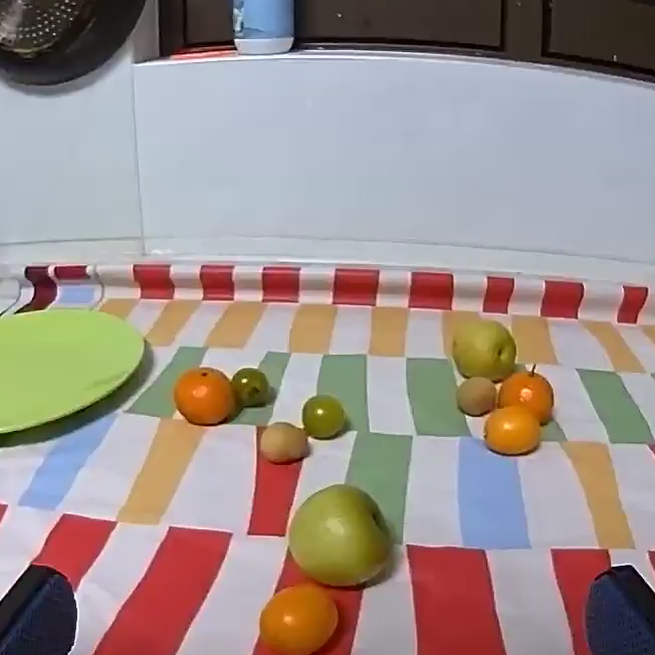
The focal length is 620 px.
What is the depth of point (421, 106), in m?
0.540
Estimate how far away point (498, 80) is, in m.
0.520
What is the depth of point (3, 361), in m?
0.497
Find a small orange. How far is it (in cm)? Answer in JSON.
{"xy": [300, 618], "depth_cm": 25.1}
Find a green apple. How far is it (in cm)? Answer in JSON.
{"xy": [339, 534], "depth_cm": 28.0}
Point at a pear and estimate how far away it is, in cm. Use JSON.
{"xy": [484, 350], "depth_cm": 46.2}
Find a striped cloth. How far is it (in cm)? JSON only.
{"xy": [423, 647], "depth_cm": 26.3}
